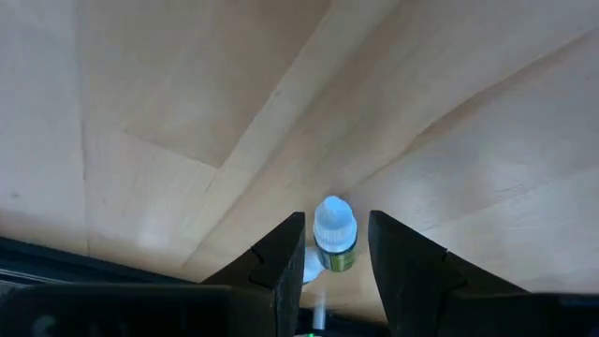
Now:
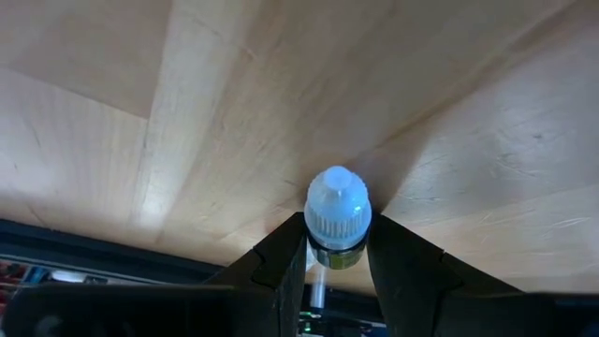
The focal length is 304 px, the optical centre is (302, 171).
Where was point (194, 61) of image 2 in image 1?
[256, 141]
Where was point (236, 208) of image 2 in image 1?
[261, 230]
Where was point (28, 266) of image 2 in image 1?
hidden
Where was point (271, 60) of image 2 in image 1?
[299, 140]
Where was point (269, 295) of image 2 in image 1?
on the gripper
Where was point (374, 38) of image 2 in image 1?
[352, 131]
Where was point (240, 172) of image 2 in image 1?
[270, 203]
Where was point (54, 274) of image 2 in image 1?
hidden
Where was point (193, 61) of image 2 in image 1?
[256, 141]
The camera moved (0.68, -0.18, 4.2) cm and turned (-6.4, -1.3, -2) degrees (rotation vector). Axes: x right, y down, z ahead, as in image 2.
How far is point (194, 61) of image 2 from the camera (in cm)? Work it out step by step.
In image 1: (256, 141)
Lens distortion: small
Without the rotation = (256, 141) rotated by (6.4, 1.3, 2) degrees = (264, 105)
Shift in x = 264 - 194 = 70 px
Pixels from centre = 264 - 302 = -38 px
Depth = (focal length * move right - pixels from centre * move ahead) / shift = (304 * 0.68 - (-38) * 4.2) / 70 = (206.72 - (-159.6)) / 70 = 366.32 / 70 = 5.2 cm
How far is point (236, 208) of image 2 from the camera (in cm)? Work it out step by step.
In image 1: (261, 230)
Lens distortion: small
Without the rotation = (261, 230) rotated by (6.4, 1.3, 2) degrees = (267, 194)
Shift in x = 267 - 236 = 31 px
Pixels from centre = 267 - 302 = -35 px
Depth = (focal length * move right - pixels from centre * move ahead) / shift = (304 * 0.68 - (-35) * 4.2) / 31 = (206.72 - (-147)) / 31 = 353.72 / 31 = 11.4 cm
